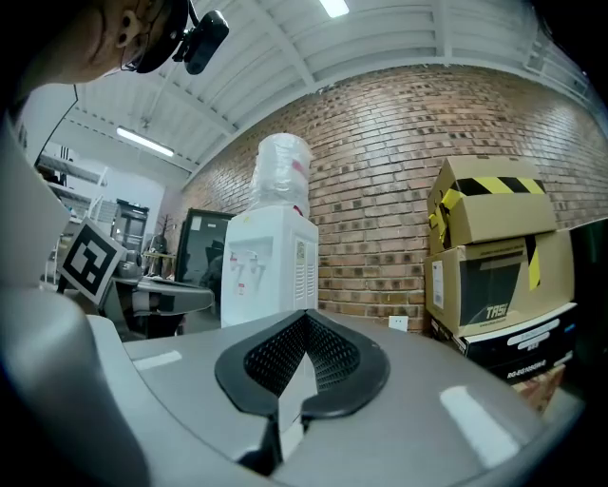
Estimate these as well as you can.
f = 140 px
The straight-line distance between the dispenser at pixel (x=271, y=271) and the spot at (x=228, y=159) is 1.991 meters.
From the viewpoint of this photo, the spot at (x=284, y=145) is 0.589 meters away.
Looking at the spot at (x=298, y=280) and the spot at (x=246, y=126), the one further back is the spot at (x=246, y=126).
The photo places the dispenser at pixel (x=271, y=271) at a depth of 0.442 meters.
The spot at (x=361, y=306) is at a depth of 0.641 meters.
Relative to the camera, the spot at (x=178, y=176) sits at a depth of 2.777 meters.
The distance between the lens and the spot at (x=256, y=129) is 1.502 meters.
